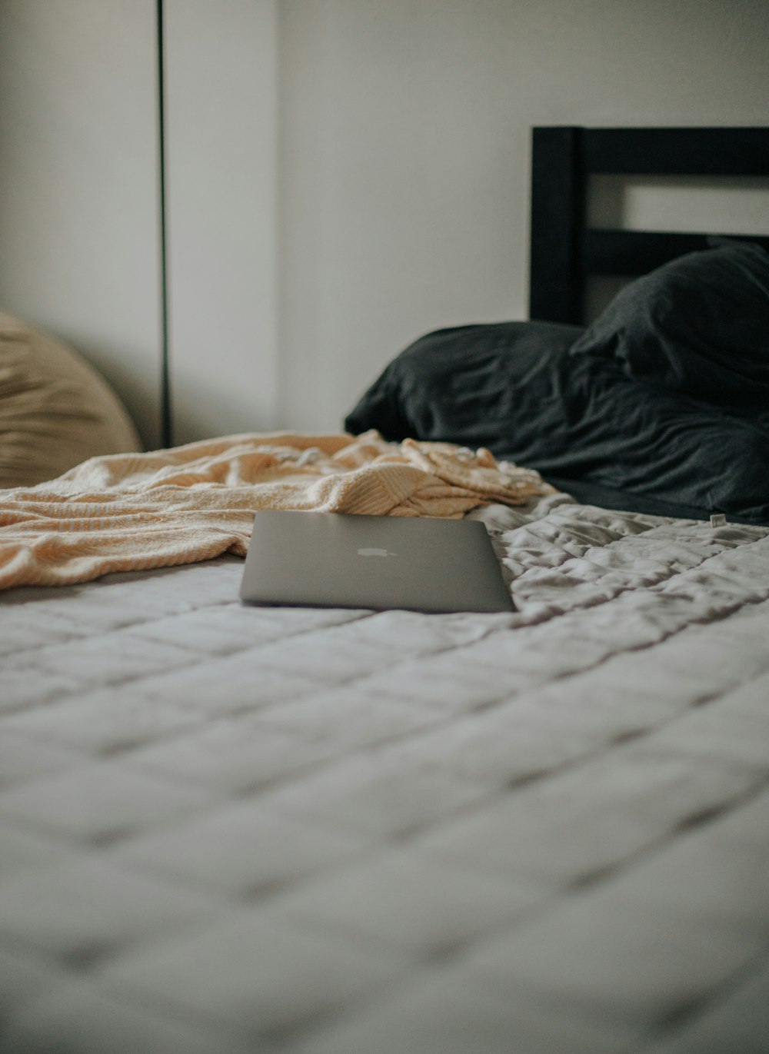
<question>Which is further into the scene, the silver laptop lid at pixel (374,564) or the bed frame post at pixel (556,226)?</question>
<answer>bed frame post</answer>
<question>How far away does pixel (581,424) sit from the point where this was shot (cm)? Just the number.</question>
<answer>254.3</answer>
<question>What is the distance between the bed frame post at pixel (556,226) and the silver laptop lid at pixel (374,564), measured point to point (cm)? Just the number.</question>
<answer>129.0</answer>
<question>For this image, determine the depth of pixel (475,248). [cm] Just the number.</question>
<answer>323.7</answer>
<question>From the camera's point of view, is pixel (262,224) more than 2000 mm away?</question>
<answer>yep</answer>
